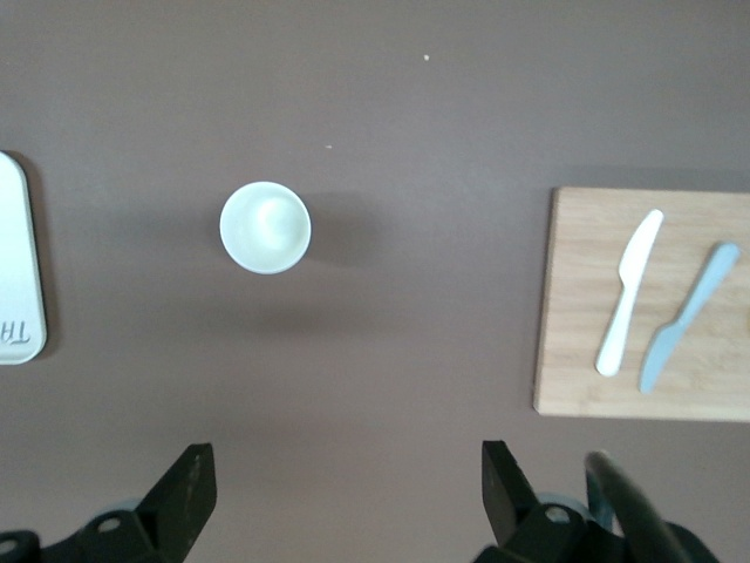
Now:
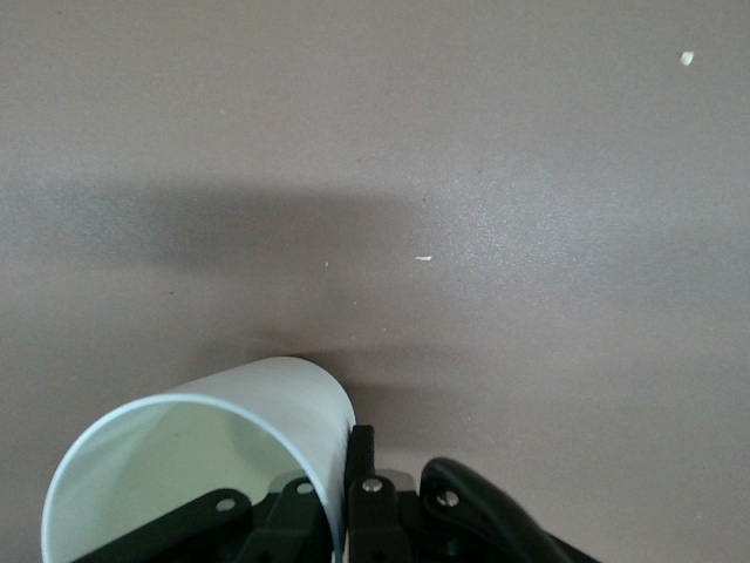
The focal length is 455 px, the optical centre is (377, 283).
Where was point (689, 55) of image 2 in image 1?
[427, 56]
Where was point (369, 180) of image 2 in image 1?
[304, 116]
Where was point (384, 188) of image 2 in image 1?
[311, 119]
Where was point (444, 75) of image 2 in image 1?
[330, 72]
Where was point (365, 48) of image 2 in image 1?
[298, 63]
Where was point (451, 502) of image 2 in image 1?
on the gripper
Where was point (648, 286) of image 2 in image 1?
[421, 152]
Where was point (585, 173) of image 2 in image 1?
[390, 107]
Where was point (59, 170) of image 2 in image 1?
[180, 121]
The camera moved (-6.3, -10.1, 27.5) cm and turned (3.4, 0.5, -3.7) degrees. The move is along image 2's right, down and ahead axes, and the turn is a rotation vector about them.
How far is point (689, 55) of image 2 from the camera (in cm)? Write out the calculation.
Match in image 1: (427, 56)
Lens distortion: small
With the camera's turn undone = (427, 56) rotated by (-3.4, -0.5, 3.7) degrees = (435, 92)
Disparity in x = 435 - 689 = -254 px
Pixels from centre = 435 - 377 = 58 px
Depth = (focal length * move right - pixels from centre * move ahead) / disparity = (455 * (-6.3) - 58 * 27.5) / (-254) = (-2866.5 - 1595) / (-254) = -4461.5 / (-254) = 17.6 cm
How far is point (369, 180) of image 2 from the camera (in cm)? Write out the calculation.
Match in image 1: (304, 116)
Lens distortion: small
With the camera's turn undone = (304, 116) rotated by (-3.4, -0.5, 3.7) degrees = (311, 141)
Disparity in x = 311 - 369 = -58 px
Pixels from centre = 311 - 377 = -66 px
Depth = (focal length * move right - pixels from centre * move ahead) / disparity = (455 * (-6.3) - (-66) * 27.5) / (-58) = (-2866.5 - (-1815)) / (-58) = -1051.5 / (-58) = 18.1 cm
